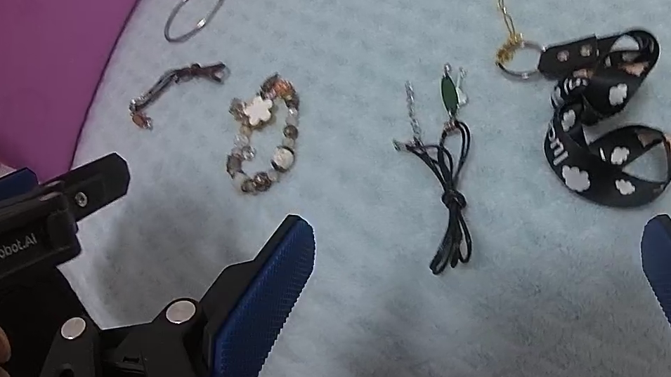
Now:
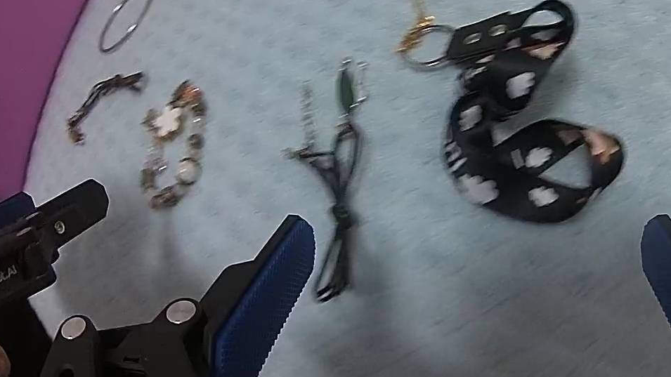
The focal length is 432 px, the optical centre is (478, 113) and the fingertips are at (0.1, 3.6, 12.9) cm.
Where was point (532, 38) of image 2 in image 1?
[621, 59]
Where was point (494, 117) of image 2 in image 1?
[586, 121]
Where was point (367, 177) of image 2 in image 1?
[471, 168]
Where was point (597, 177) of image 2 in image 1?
out of view
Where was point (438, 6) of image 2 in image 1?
[527, 26]
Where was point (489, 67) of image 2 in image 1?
[589, 79]
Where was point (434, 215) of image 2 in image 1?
[535, 201]
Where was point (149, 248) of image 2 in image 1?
[235, 230]
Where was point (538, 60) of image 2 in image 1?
[633, 76]
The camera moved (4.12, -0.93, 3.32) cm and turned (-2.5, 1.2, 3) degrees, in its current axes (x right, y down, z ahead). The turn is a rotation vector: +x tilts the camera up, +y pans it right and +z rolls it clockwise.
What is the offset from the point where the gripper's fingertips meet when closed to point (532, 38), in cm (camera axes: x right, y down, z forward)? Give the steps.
Same point in image 1: (621, 59)
Lens distortion: too large to triangulate
Estimated depth ≈ 15.7 cm
Right of the camera = (x - centre x) * depth / focal length = (532 - 478) * 15.7 / 432 = 2.0 cm
Down from the camera = (y - centre y) * depth / focal length = (38 - 113) * 15.7 / 432 = -2.7 cm
From the fingertips = (right, down, depth) - fingertips = (2.0, -2.7, 15.7) - (0.1, 3.6, 12.9) = (1.9, -6.3, 2.8) cm
Between the fingers? no
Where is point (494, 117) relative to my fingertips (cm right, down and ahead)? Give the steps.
Same point in image 1: (586, 121)
Lens distortion: small
Corrected for the turn = (586, 121) rotated by (2.5, -1.2, -3) degrees = (576, 97)
Disparity in x = 576 - 494 = 82 px
Pixels from centre = 576 - 478 = 98 px
Depth = (focal length * move right - pixels from centre * move ahead) / disparity = (432 * 4.12 - 98 * 3.32) / 82 = (1779.84 - 325.36) / 82 = 1454.48 / 82 = 17.7 cm
Right of the camera = (x - centre x) * depth / focal length = (494 - 478) * 17.7 / 432 = 0.7 cm
Down from the camera = (y - centre y) * depth / focal length = (117 - 113) * 17.7 / 432 = 0.2 cm
From the fingertips = (right, down, depth) - fingertips = (0.7, 0.2, 17.7) - (0.1, 3.6, 12.9) = (0.6, -3.4, 4.8) cm
Between the fingers? no
